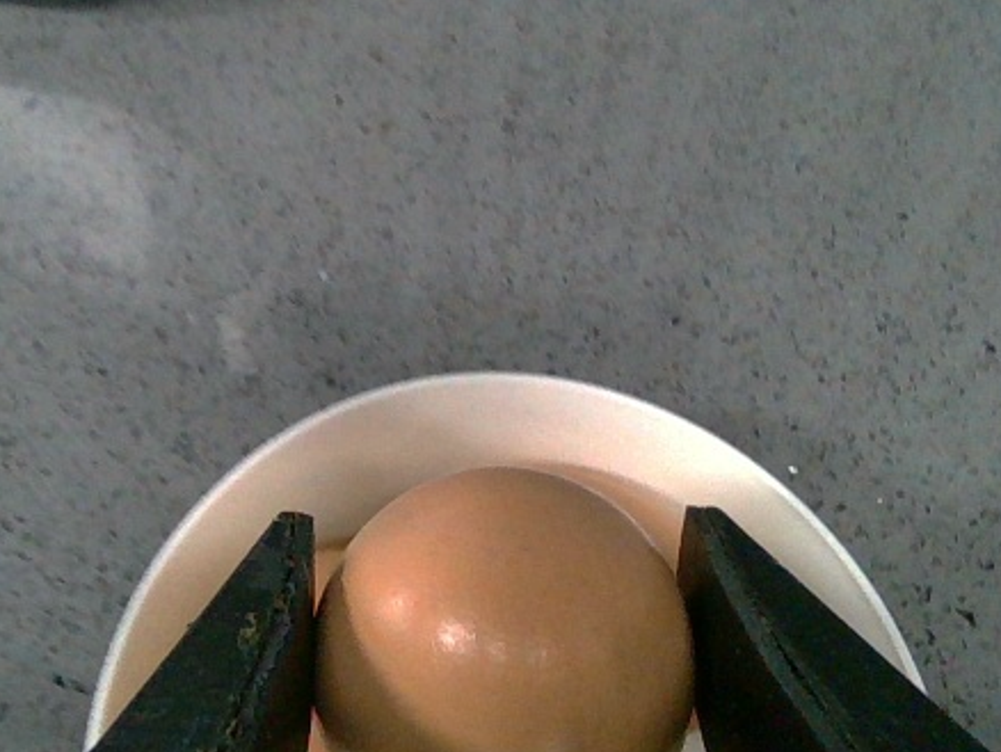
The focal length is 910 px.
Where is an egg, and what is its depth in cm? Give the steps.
Location: (503, 686)
Edges: (316, 672), (691, 672)
Apparent size = 691 − 316 = 375 px
Real size ≈ 3.7 cm
Depth = focal length × real size ÷ apparent size = 910 × 3.7 ÷ 375 = 9.0 cm
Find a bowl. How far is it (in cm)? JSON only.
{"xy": [337, 465], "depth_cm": 15.3}
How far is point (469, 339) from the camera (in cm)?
22.1
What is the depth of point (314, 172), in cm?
25.7
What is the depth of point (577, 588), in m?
0.087
